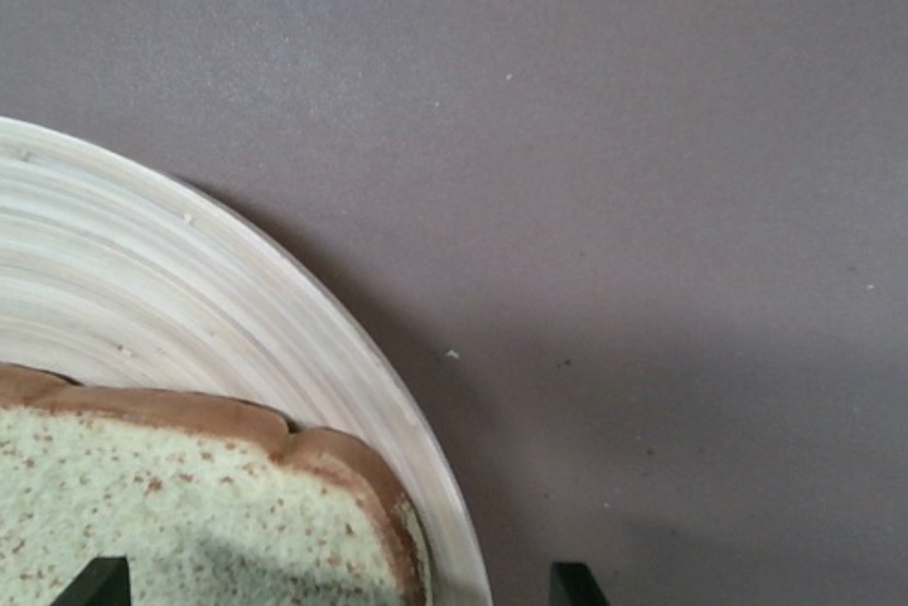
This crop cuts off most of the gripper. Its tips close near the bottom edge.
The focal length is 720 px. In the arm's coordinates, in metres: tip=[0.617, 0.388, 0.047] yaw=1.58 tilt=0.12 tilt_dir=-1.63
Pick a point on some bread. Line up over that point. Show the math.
Bread: pixel (271, 540)
Going straight down, the gripper lands at: (346, 576)
Offset right in the picture ≈ -0.019 m
Offset up in the picture ≈ 0.007 m
Picture right, in the arm's axes = (cos(yaw), sin(yaw)) = (cos(1.58), sin(1.58)) = (-0.009, 1.000)
Picture up, in the arm's axes = (-sin(yaw), cos(yaw)) = (-1.000, -0.009)
Move = offset right · picture right + offset up · picture up = -0.019 · (-0.009, 1.000) + 0.007 · (-1.000, -0.009) = (-0.007, -0.019) m
Target = tip + move = (0.617, 0.388) + (-0.007, -0.019) = (0.610, 0.369) m
Length of the move = √((-0.007)² + (-0.019)²) = 0.02025 m
Lined up before moving (within 0.02 m)? 0.02025 ≥ 0.02, so no
